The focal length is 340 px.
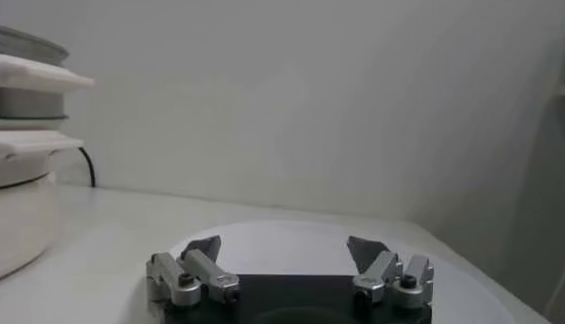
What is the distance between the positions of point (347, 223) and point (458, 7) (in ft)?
1.385

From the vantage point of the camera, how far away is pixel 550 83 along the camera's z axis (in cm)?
61.2

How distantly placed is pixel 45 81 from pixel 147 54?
1.227ft

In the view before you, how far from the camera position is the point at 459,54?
604 mm

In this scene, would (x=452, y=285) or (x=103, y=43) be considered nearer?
(x=452, y=285)

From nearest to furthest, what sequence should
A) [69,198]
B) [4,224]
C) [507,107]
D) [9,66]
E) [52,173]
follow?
1. [9,66]
2. [4,224]
3. [52,173]
4. [69,198]
5. [507,107]

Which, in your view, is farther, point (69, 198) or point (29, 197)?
point (69, 198)

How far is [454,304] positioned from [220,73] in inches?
19.67

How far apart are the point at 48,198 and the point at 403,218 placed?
57.3 cm

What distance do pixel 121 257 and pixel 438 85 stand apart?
57.7 cm

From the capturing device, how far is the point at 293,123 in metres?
0.622

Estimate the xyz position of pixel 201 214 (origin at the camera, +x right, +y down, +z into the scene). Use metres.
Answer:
(-0.135, 0.086, 0.549)

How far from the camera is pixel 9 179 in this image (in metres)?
0.280

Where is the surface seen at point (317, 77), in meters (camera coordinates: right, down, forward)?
(0.063, -0.154, 0.610)

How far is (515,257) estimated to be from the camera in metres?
0.659

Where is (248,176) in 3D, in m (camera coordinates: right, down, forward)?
(-0.066, 0.027, 0.636)

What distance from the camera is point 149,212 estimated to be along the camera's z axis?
1.737 ft

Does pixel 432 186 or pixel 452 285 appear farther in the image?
pixel 432 186

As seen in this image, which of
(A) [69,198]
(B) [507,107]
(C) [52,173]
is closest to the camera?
(C) [52,173]

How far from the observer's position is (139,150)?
0.628m

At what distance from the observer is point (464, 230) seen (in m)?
0.653

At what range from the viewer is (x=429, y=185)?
640 millimetres

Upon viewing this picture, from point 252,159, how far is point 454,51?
41.1cm
